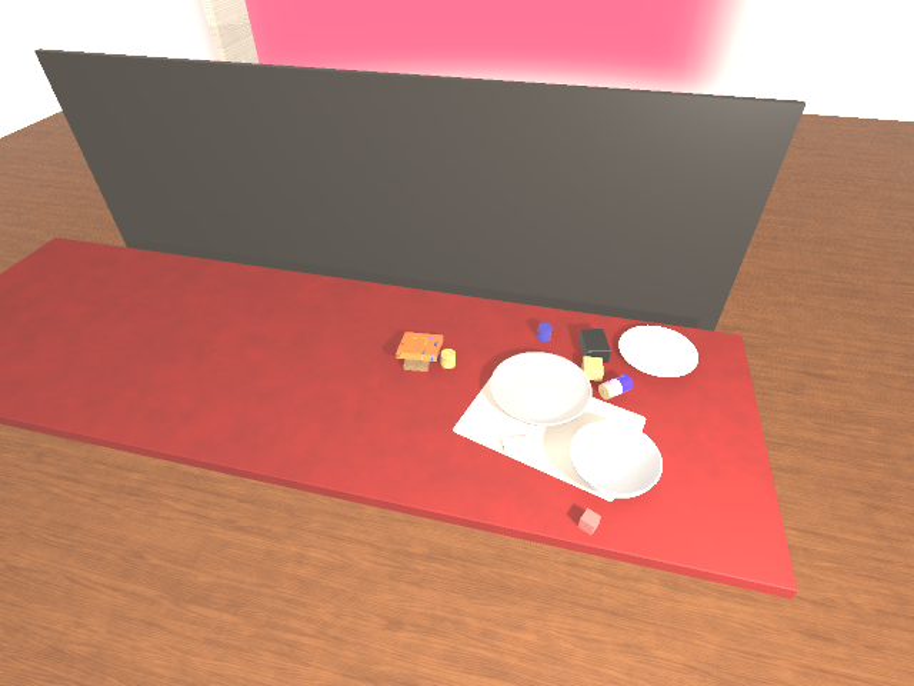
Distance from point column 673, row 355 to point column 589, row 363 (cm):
20
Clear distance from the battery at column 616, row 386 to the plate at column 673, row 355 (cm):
4
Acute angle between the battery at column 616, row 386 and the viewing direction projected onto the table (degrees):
63
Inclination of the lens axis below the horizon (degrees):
42
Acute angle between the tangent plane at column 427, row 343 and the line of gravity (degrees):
77
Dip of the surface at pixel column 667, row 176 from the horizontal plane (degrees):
90
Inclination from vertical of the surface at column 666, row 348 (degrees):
88
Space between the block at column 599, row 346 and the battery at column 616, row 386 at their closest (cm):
6
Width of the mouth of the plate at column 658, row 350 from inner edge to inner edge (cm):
16
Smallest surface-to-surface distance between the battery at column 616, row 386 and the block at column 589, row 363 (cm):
2
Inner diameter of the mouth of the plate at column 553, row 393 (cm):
19
